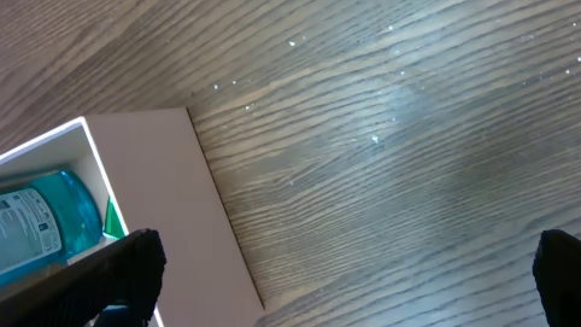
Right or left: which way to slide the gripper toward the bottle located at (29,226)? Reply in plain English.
In the photo, the bottle located at (29,226) is found to the left of the gripper.
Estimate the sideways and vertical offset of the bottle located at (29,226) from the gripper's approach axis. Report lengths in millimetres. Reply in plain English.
The sideways and vertical offset from the gripper's axis to the bottle located at (29,226) is 248 millimetres left and 139 millimetres down.
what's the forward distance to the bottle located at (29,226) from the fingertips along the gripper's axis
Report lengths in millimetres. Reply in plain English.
The along-axis distance from the fingertips to the bottle located at (29,226) works out to 164 millimetres.
